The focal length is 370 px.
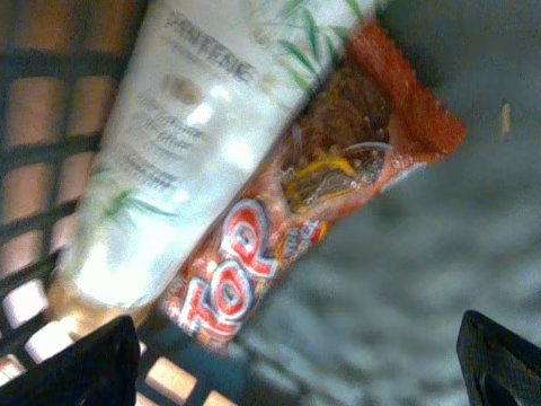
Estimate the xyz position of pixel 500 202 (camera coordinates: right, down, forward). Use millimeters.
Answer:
(89, 0, 134)

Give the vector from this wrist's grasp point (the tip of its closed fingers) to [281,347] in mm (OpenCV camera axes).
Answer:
(-1, 46, 107)

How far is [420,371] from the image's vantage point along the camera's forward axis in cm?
17.5

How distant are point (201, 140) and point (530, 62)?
114mm

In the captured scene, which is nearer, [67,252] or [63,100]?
[63,100]

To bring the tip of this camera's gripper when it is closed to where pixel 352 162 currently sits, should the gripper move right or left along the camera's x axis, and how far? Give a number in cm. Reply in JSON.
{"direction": "right", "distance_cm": 2.1}

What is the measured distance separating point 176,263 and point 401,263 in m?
0.099

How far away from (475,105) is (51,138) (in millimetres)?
155

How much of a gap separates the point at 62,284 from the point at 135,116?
3.76 inches

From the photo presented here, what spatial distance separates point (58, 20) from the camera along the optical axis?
11.7 cm

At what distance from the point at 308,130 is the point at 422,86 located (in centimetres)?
4.1

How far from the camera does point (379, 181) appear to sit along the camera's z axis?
124 mm

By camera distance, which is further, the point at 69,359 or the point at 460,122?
the point at 460,122

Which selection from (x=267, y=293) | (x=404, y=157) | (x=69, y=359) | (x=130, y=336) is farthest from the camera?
(x=267, y=293)

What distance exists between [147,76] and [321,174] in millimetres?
69

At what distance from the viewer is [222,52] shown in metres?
0.120

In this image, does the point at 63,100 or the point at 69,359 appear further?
the point at 63,100

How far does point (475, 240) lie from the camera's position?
0.471ft

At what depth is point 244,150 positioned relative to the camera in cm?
13.7

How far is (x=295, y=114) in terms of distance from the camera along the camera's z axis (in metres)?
0.133

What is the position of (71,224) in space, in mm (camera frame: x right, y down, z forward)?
(-93, 10, 179)

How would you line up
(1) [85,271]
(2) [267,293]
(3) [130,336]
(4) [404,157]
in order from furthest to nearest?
(2) [267,293], (1) [85,271], (4) [404,157], (3) [130,336]

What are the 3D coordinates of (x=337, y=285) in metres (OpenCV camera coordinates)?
(0.033, 0.040, 0.176)

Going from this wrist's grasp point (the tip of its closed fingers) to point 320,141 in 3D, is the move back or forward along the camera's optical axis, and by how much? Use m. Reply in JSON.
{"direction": "forward", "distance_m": 0.033}

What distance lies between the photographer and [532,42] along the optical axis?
109mm

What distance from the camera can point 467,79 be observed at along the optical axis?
12.2cm

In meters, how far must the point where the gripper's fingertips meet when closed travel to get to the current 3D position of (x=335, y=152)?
0.062
